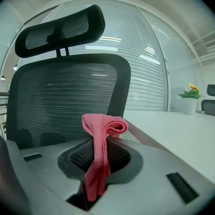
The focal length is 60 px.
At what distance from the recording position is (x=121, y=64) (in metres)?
0.17

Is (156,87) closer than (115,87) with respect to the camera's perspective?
No

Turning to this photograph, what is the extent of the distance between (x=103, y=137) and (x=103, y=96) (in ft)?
0.39

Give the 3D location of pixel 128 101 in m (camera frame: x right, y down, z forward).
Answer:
(0.109, -0.033, 0.316)

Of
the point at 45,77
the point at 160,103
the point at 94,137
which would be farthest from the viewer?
the point at 160,103

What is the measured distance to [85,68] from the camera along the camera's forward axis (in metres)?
0.18

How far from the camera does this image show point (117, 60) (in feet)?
0.58

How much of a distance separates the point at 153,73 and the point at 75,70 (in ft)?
1.31

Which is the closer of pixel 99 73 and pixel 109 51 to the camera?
pixel 99 73

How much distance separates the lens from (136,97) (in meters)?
0.31

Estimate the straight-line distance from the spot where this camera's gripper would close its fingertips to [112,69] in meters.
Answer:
0.19

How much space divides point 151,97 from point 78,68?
374mm

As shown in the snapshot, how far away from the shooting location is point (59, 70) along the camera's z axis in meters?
0.17

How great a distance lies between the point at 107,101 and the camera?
18.1 cm

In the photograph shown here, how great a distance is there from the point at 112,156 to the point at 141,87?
13.07 inches

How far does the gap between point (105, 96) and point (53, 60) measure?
25.2 cm

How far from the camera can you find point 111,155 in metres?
0.09

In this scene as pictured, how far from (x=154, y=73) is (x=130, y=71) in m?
0.26

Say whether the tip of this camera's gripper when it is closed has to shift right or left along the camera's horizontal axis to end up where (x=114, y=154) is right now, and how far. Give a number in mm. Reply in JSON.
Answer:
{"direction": "right", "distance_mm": 26}

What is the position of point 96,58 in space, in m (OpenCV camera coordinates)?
(-0.037, -0.168, 0.179)

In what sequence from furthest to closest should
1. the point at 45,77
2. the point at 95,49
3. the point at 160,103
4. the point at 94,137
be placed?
1. the point at 160,103
2. the point at 95,49
3. the point at 45,77
4. the point at 94,137

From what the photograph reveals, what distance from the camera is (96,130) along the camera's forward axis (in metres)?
0.10

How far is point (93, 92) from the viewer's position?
180 millimetres

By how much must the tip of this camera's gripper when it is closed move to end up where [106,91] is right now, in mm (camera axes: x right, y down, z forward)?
(14, -99, 77)

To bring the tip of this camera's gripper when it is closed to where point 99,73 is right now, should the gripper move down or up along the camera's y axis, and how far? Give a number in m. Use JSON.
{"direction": "up", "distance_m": 0.158}

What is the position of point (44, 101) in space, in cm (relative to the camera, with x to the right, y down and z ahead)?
(-20.5, -1.7, 15.1)

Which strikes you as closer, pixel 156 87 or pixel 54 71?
pixel 54 71
